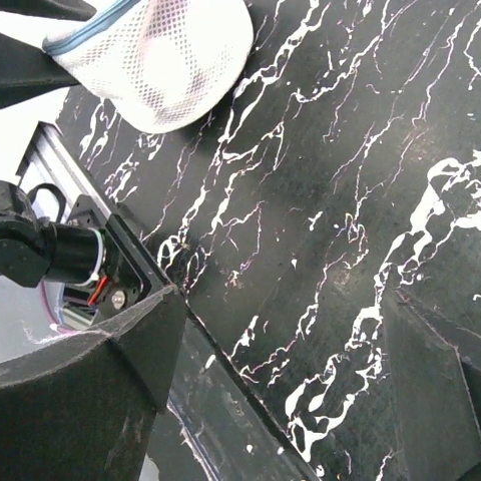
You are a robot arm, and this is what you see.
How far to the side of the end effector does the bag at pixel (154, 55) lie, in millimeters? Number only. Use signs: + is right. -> -102
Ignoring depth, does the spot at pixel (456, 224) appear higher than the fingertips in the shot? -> yes
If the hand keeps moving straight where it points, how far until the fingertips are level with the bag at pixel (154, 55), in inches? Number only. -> 9.4
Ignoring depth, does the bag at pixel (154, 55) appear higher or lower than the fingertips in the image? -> higher
